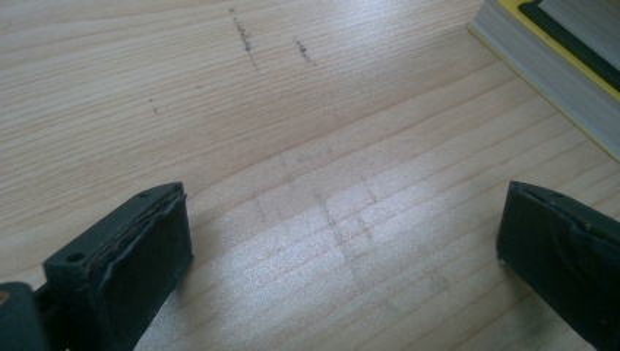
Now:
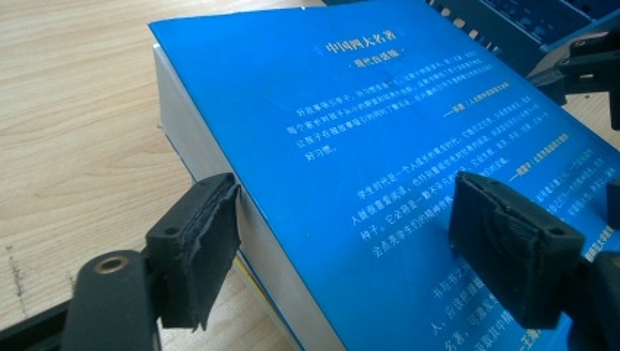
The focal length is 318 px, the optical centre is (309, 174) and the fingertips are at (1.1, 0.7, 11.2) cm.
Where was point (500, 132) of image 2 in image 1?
out of view
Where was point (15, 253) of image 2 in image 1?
[238, 15]
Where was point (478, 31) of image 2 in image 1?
out of view
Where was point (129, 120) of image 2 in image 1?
out of view
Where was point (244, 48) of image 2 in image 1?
out of view
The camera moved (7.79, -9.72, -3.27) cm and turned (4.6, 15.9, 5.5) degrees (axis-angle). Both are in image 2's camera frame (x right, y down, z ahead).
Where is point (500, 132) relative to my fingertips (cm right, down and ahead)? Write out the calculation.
Same point in image 1: out of view, so can't triangulate
Depth by eye ~ 13.6 cm
Right of the camera = (x - centre x) * depth / focal length = (500 - 309) * 13.6 / 318 = 8.2 cm
Down from the camera = (y - centre y) * depth / focal length = (132 - 174) * 13.6 / 318 = -1.8 cm
Offset = (right, down, depth) - fingertips = (8.2, -1.8, 13.6) - (1.1, 0.7, 11.2) = (7.1, -2.5, 2.4) cm
Is that point where the fingertips would close? no
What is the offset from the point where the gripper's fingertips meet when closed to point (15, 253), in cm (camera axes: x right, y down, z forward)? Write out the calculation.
Same point in image 1: (238, 15)
Lens distortion: small
Corrected for the turn = (238, 15) rotated by (-4.6, -15.9, -5.5) degrees = (126, 42)
Disparity in y = 42 - 253 = -211 px
Pixels from centre = 42 - 174 = -132 px
Depth = (focal length * move down - pixels from centre * move ahead) / disparity = (318 * (-9.72) - (-132) * (-3.27)) / (-211) = (-3090.96 - 431.64) / (-211) = -3522.6 / (-211) = 16.7 cm
Right of the camera ~ -15.6 cm
Down from the camera ~ 4.2 cm
Offset = (right, down, depth) - fingertips = (-15.6, 4.2, 16.7) - (1.1, 0.7, 11.2) = (-16.7, 3.5, 5.5) cm
Is that point where the fingertips would close? no
